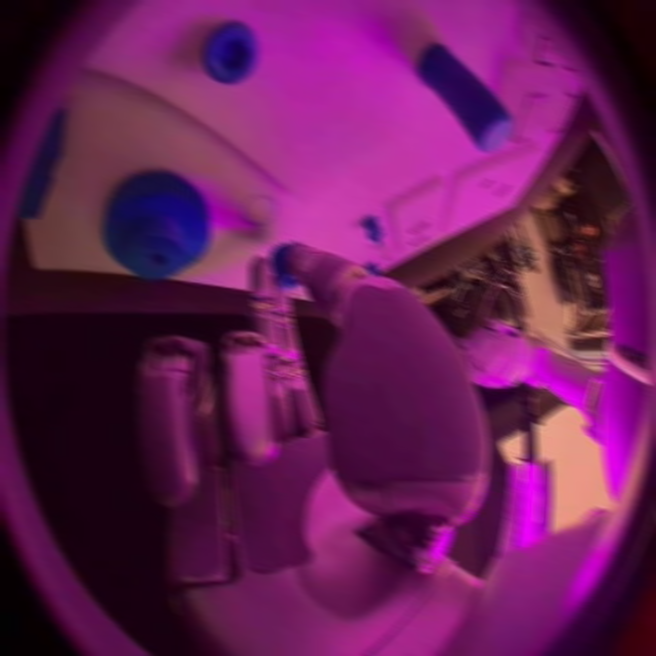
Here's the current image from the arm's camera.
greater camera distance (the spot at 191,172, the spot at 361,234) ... spot at 361,234
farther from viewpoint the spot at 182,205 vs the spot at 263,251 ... spot at 263,251
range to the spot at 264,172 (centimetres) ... 8.4
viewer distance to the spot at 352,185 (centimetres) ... 11.3
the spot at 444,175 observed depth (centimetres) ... 11.9
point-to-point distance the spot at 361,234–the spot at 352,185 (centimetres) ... 7.0
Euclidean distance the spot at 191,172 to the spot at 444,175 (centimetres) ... 18.5
